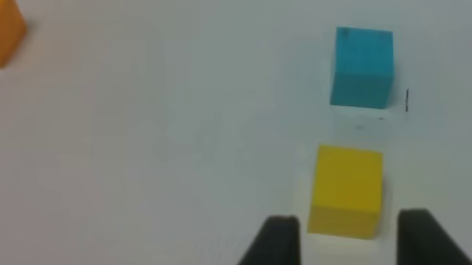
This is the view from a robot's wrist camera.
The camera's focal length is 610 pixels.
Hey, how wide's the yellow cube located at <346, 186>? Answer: roughly 0.040 m
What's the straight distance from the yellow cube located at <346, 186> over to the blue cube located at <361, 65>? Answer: roughly 0.092 m
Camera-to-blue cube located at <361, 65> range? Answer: roughly 0.411 m
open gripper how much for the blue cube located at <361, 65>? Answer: roughly 0.041 m
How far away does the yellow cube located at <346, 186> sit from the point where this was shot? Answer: roughly 0.357 m
